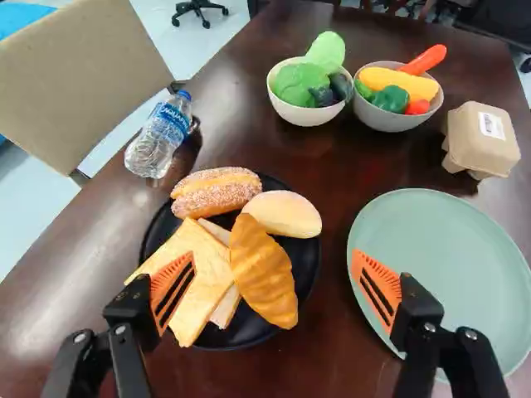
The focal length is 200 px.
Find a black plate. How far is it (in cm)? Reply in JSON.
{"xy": [305, 254], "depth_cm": 28.5}
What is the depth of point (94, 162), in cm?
123.2
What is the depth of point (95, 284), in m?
0.28
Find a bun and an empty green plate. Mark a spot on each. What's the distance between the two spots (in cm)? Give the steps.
Bun: pixel (287, 213), depth ≈ 26.4 cm
Empty green plate: pixel (453, 256), depth ≈ 28.4 cm
Gap in the image plane ≈ 25.2 cm
Depth gap = 28.4 - 26.4 = 2.0 cm
Distance = sqrt(gap in the image plane^2 + depth gap^2) = sqrt(25.2^2 + 2.0^2) = 25.3 cm
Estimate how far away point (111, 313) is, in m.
0.10
